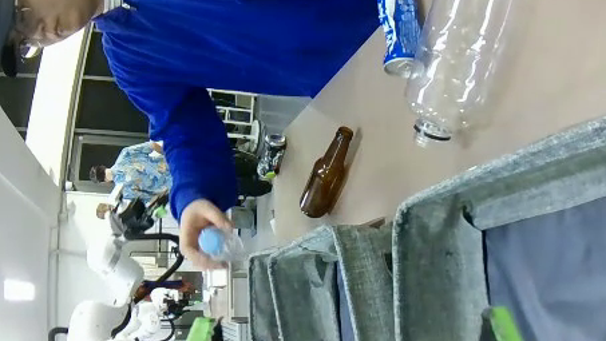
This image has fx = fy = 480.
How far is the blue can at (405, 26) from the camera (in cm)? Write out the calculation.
Actual size ~ 4.5 cm
Opposite edges: (384, 28), (419, 25)
Size in the image = sqrt((419 - 384)**2 + (28 - 25)**2) = 35 px
Depth = focal length * actual size / size in the image = 480 * 4.5 / 35 = 61.7 cm
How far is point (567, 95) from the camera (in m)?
0.375
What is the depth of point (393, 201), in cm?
65.4
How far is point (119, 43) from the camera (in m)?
0.790
